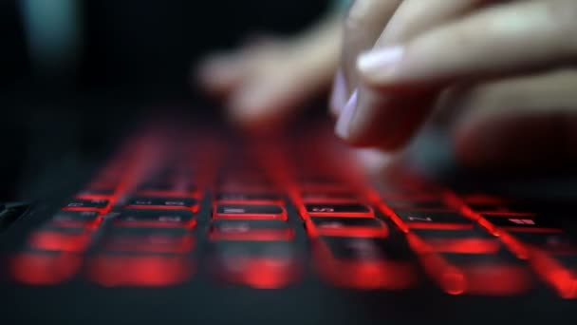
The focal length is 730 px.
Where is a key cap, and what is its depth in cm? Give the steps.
Location: (363, 263)
Edge pixels: (313, 255), (414, 271)
Size in the image = √((414 − 313)² + (271 − 255)²) = 102 px
Actual size ≈ 1.6 cm
Depth = focal length × actual size / size in the image = 730 × 1.6 / 102 = 11.5 cm
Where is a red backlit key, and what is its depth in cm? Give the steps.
Location: (139, 270)
Edge pixels: (88, 270), (193, 270)
Size in the image = 193 − 88 = 105 px
Actual size ≈ 1.5 cm
Depth = focal length × actual size / size in the image = 730 × 1.5 / 105 = 10.4 cm
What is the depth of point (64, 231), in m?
0.12
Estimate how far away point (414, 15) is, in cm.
12.6
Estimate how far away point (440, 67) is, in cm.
12.2
